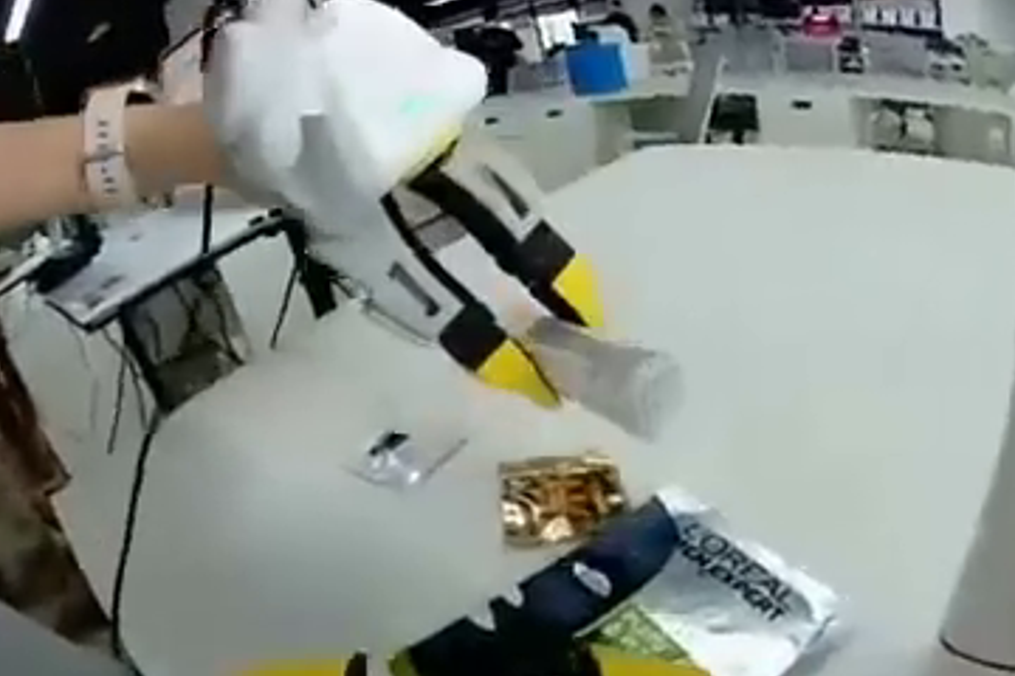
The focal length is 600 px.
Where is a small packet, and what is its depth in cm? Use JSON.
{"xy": [556, 499], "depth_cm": 29.5}
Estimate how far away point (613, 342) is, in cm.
23.4
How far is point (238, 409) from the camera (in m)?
0.477
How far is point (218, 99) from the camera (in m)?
0.134
